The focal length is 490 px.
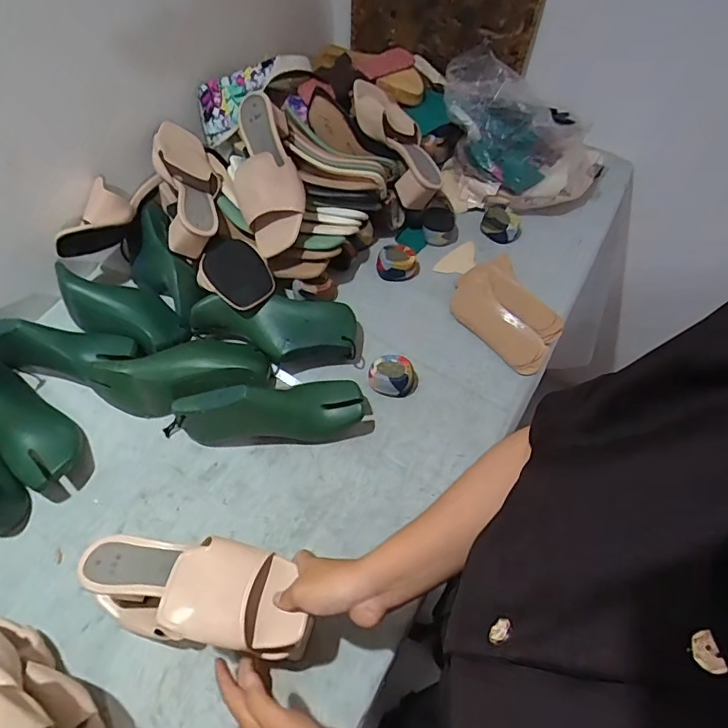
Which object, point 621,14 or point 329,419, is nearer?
point 329,419

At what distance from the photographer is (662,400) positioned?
0.862 feet

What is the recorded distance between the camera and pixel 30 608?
0.546 metres

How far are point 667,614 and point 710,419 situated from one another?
3.75 inches

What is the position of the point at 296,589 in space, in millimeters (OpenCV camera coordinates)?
(-58, 196, 426)

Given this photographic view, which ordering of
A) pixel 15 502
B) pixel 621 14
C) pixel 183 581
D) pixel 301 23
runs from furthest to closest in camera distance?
pixel 301 23, pixel 621 14, pixel 15 502, pixel 183 581

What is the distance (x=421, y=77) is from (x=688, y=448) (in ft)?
2.760

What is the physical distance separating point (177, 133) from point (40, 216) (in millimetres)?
234

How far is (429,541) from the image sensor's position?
0.401m

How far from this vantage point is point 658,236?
3.010 ft

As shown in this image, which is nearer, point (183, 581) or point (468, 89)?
point (183, 581)

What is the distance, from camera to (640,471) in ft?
0.825

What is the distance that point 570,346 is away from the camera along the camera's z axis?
1.159 meters

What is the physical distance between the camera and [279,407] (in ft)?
1.983

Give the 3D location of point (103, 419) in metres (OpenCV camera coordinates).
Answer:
(-0.350, 0.075, 0.658)

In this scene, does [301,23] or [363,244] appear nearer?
[363,244]

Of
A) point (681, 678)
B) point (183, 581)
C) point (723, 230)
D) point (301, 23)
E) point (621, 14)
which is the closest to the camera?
point (681, 678)

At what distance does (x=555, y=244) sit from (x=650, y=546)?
2.247 feet

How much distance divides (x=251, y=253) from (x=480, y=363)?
361 millimetres

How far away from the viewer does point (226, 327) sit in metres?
0.693

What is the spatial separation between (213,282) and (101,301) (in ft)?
0.562

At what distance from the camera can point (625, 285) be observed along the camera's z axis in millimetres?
1021

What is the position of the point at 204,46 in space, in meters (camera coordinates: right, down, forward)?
(-0.245, -0.488, 0.755)
